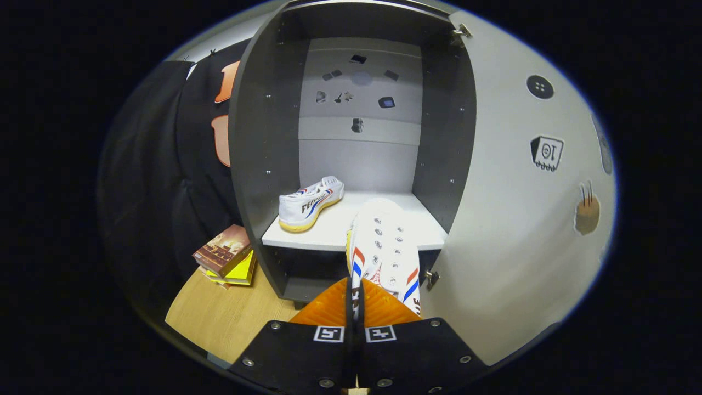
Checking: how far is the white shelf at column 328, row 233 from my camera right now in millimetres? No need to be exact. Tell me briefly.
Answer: Looks like 315 mm.
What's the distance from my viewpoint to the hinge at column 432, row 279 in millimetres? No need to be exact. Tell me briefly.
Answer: Somewhere near 327 mm.
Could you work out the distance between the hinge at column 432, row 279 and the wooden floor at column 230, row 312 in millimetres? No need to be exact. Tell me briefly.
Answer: Best guess: 602 mm.
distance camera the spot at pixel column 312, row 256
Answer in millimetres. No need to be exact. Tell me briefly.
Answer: Somewhere near 497 mm.
